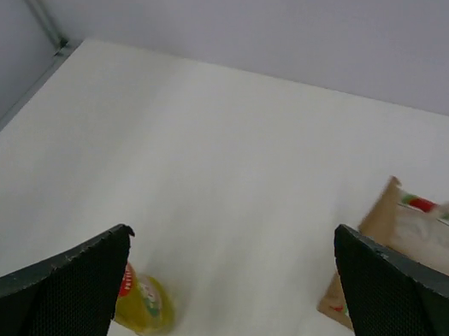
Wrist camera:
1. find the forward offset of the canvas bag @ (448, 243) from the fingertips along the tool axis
Something like 10.1 centimeters.
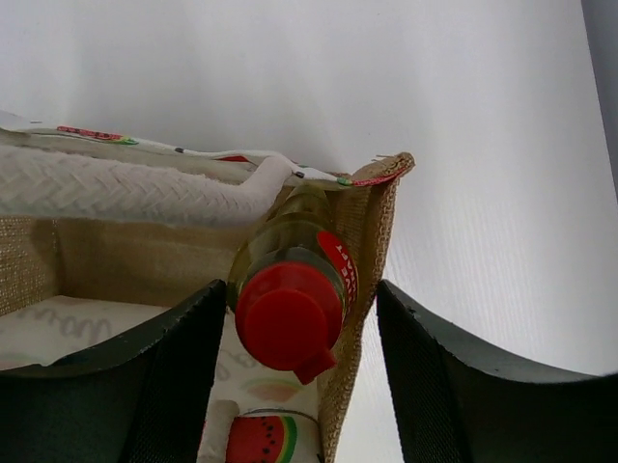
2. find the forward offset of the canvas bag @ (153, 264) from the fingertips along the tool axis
Something like 8.5 centimeters.
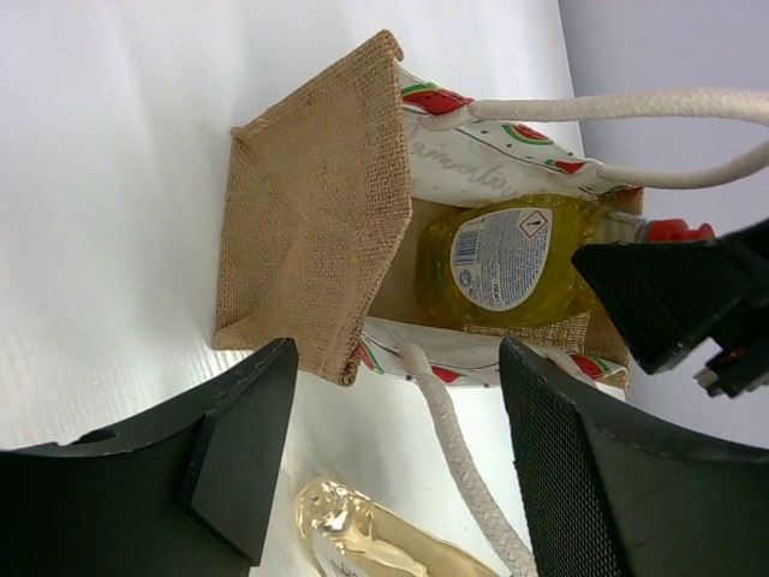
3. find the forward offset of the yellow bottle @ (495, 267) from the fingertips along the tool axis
Something like 13.5 centimeters.
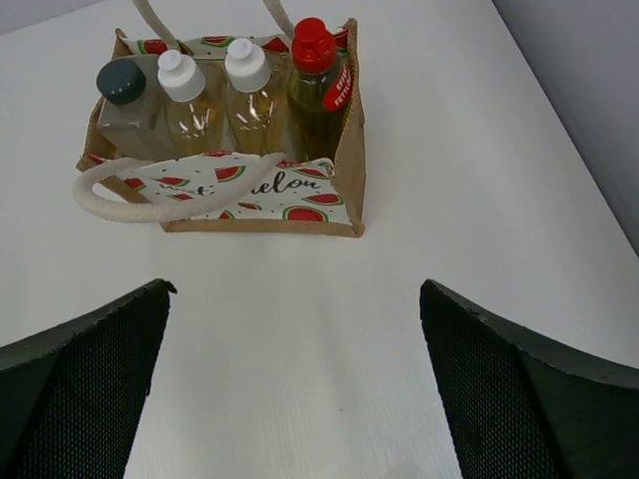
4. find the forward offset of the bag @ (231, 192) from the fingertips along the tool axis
Something like 9.1 centimeters.
